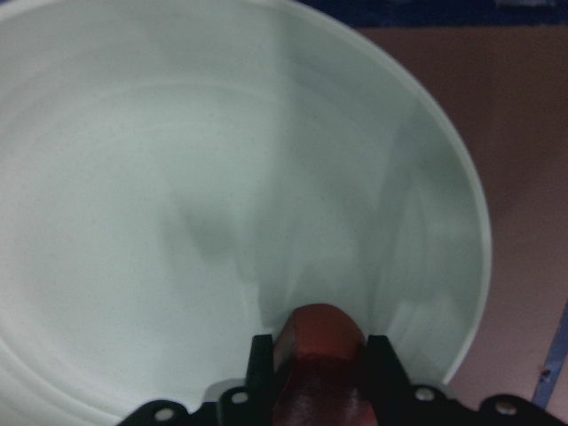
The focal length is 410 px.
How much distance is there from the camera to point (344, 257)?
154 mm

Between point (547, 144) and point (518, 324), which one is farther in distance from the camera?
point (518, 324)

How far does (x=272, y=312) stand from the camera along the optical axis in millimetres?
162

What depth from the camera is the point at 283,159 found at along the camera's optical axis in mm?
137

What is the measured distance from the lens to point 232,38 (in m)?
0.115

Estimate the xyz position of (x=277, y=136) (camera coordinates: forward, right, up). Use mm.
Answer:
(133, -3, 25)

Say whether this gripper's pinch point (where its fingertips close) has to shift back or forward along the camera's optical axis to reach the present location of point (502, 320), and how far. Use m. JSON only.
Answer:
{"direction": "forward", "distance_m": 0.021}

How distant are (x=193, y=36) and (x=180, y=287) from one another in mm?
87

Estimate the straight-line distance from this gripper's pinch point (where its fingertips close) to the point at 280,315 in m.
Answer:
0.023

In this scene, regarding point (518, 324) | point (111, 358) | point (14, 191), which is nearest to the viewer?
point (14, 191)

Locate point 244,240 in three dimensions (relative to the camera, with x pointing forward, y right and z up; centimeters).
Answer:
(14.8, -1.5, -0.9)

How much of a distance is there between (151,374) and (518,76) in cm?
17.4

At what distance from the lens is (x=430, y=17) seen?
12.4 centimetres

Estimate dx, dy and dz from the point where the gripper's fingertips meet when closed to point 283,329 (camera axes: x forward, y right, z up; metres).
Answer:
(-0.001, -0.014, 0.013)

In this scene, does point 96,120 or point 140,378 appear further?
point 140,378

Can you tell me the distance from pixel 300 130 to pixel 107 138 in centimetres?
6.1

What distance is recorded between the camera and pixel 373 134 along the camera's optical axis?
0.133 m

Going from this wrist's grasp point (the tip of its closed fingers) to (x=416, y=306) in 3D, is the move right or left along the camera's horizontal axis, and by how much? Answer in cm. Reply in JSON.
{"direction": "right", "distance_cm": 4.0}

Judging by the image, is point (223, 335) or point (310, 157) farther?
point (223, 335)

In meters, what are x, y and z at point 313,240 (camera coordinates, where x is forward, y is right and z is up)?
(0.151, 0.010, -0.010)

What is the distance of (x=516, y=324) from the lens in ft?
0.600

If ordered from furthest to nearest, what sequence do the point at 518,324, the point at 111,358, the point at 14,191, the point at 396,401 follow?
1. the point at 518,324
2. the point at 111,358
3. the point at 14,191
4. the point at 396,401

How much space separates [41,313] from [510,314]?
190mm

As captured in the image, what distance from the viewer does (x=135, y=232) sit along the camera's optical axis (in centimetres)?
14.2

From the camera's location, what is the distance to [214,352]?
0.549 feet

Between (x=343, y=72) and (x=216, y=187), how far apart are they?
5.4cm
